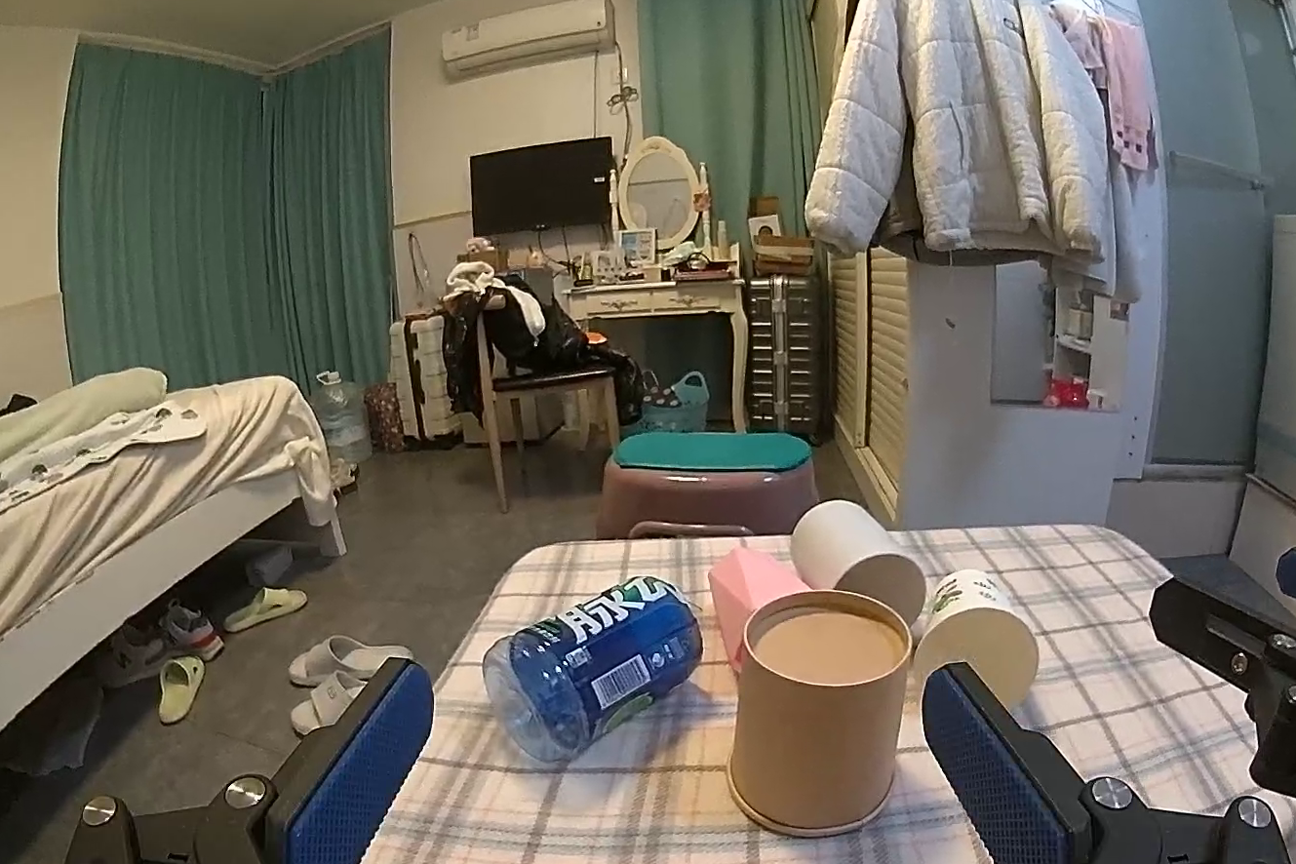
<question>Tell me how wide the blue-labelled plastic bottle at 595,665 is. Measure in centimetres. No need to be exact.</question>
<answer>About 7cm across.</answer>
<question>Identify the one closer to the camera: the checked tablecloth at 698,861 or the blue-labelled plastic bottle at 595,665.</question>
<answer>The checked tablecloth is closer.</answer>
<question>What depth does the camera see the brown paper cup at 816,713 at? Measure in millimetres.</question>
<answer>Around 222mm.</answer>
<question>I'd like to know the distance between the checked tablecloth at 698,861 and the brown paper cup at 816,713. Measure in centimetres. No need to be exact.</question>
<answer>approx 9cm</answer>
